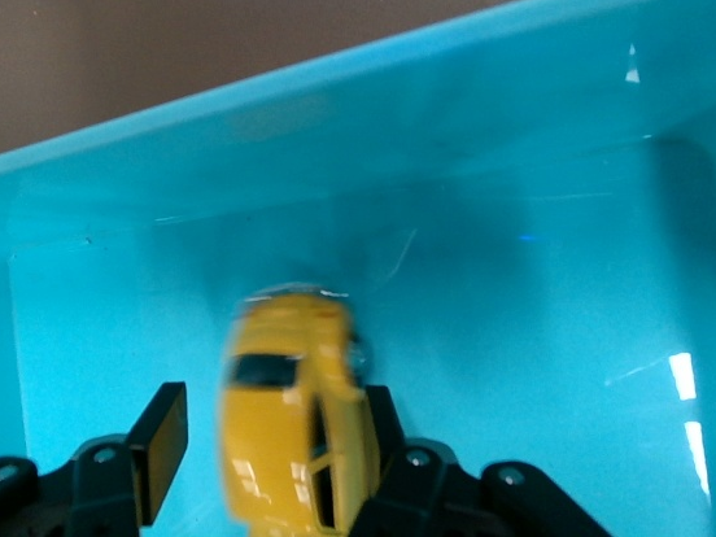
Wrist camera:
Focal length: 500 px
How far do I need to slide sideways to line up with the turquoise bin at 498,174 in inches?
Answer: 2.8 inches right
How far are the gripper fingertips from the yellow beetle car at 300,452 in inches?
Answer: 1.3 inches
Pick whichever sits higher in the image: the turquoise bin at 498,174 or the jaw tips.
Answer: the turquoise bin at 498,174
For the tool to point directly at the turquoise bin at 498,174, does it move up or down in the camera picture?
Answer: up
